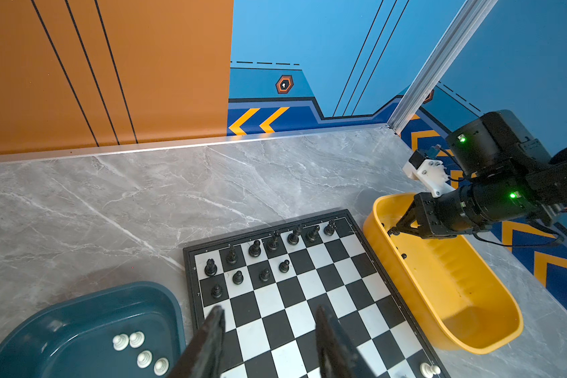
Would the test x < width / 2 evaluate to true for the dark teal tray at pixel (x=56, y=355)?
yes
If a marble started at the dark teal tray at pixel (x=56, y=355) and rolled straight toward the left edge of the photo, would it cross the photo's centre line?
no
